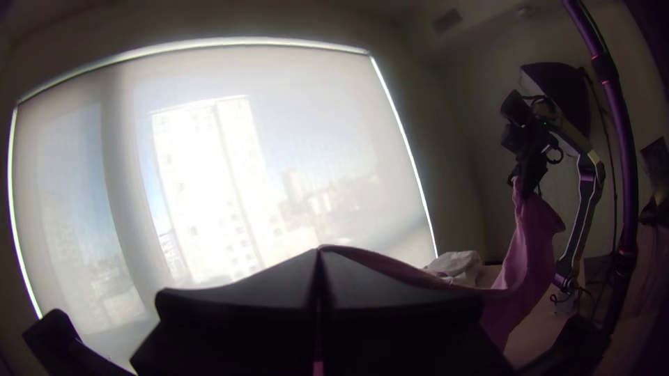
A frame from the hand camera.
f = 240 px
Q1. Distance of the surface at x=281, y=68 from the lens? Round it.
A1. Roughly 96 cm from the viewpoint.

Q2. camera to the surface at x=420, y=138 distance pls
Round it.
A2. 136 cm or so.

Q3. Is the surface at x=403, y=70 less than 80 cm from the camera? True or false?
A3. false

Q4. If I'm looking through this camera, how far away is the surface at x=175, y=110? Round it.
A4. Somewhere near 73 cm.

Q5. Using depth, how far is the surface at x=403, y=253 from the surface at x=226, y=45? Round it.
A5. Straight line: 130 cm.

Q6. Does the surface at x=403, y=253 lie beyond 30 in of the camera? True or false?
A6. true

